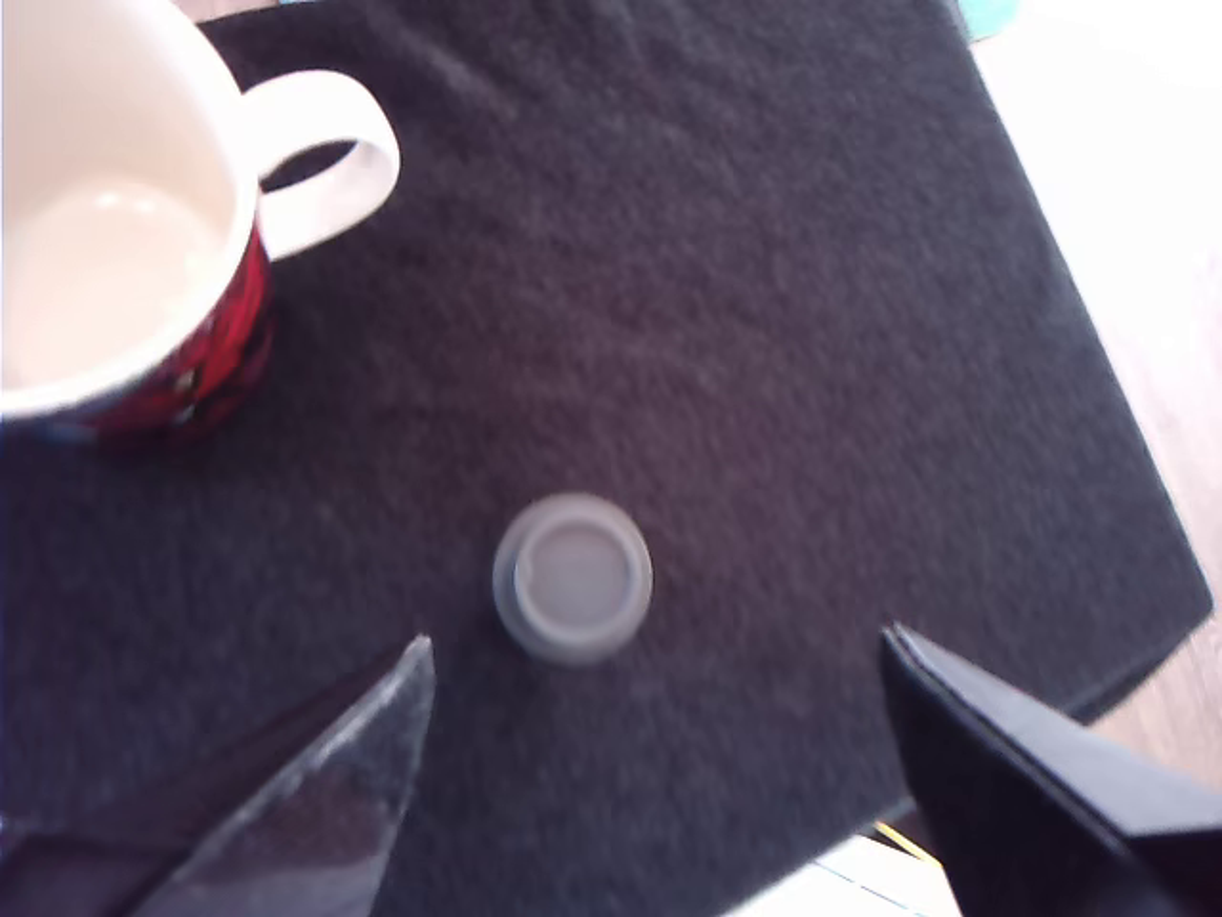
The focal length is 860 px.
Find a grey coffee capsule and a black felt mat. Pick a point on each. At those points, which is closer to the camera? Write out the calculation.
Grey coffee capsule: pixel (573, 575), depth ~ 19.3 cm
Black felt mat: pixel (764, 289), depth ~ 26.3 cm
Depths: 19.3 < 26.3
Closer: grey coffee capsule
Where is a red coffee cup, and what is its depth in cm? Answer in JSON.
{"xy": [136, 249], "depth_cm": 21.0}
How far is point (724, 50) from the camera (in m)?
0.27
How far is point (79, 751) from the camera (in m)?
0.20
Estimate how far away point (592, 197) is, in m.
0.25
